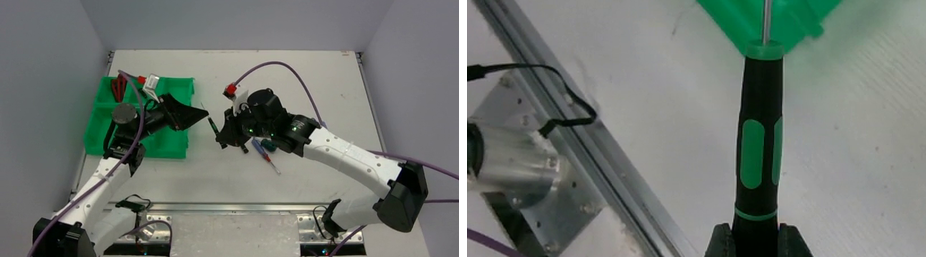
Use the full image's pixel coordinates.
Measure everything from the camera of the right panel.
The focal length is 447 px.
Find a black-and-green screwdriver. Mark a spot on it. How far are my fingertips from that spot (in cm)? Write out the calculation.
Where the fingertips would meet: at (757, 236), depth ~ 14.9 cm
Black-and-green screwdriver: at (760, 157), depth ~ 12.0 cm
Ahead = object depth - fingertip depth = 12.0 - 14.9 = -2.9 cm
Right of the fingertips ~ 0.1 cm
Down from the fingertips ~ -2.5 cm
Straight-line distance = sqrt(ahead**2 + right**2 + down**2) = sqrt((-2.9)**2 + 0.1**2 + (-2.5)**2) = 3.8 cm
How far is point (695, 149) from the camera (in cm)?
39.8
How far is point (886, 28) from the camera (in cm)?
34.5
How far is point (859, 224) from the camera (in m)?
0.341
